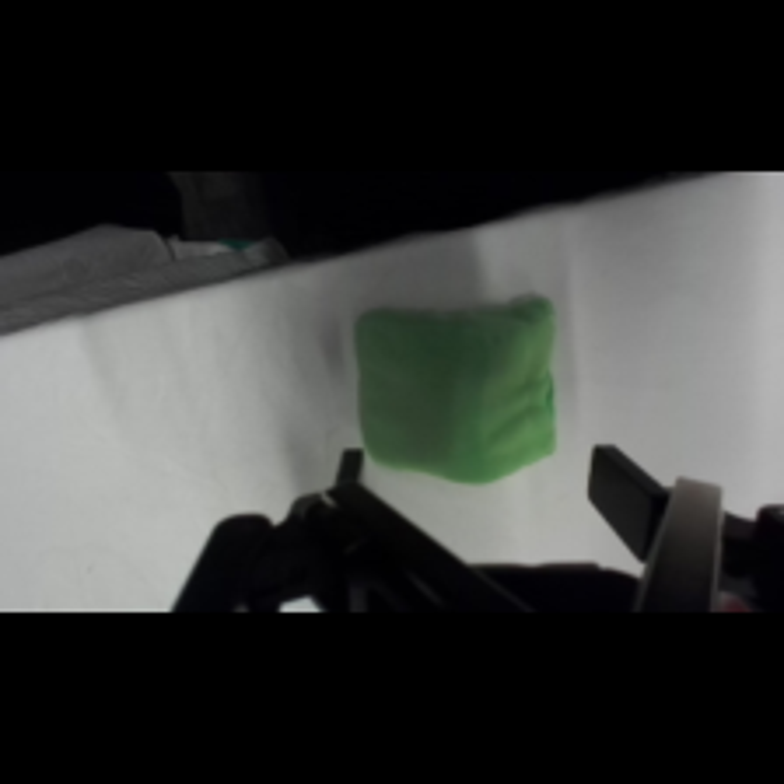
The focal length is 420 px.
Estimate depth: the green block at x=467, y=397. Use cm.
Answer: 18.6
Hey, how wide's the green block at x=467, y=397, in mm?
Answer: 92
